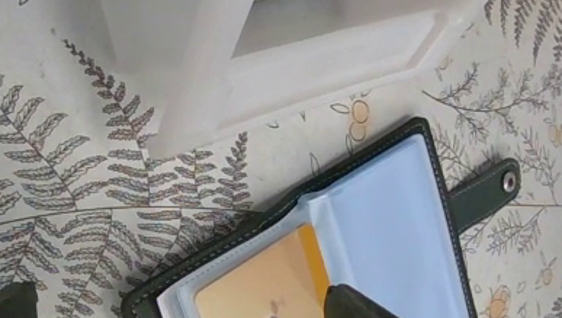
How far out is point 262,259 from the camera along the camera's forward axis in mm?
208

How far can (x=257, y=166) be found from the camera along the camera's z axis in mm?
224

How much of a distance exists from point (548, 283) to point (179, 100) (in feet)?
0.91

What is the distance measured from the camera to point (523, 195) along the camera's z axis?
34.0 centimetres

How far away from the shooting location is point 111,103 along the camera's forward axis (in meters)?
0.19

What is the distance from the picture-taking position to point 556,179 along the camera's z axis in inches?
14.22

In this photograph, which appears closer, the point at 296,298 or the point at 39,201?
the point at 39,201

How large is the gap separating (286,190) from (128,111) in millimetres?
69

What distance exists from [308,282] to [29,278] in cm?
9.8

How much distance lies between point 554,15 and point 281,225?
223 millimetres

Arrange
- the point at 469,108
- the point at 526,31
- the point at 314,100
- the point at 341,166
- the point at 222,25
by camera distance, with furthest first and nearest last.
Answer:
the point at 526,31, the point at 469,108, the point at 341,166, the point at 314,100, the point at 222,25

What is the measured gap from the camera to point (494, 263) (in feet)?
1.05

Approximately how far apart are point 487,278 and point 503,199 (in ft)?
0.13

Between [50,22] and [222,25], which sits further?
[50,22]

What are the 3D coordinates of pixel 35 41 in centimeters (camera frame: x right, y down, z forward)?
(-7.0, -3.3, 17.2)

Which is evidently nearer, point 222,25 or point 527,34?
point 222,25

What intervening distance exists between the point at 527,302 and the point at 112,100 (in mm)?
255

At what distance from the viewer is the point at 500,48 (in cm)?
32.5

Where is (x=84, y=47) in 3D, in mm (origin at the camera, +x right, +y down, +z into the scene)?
(-58, -33, 182)

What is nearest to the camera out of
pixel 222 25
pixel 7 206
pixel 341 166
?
pixel 222 25

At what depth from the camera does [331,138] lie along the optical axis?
249 mm

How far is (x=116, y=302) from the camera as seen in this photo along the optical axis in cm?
18.6

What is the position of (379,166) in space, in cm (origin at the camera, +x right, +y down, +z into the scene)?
(3.6, 0.3, 24.8)
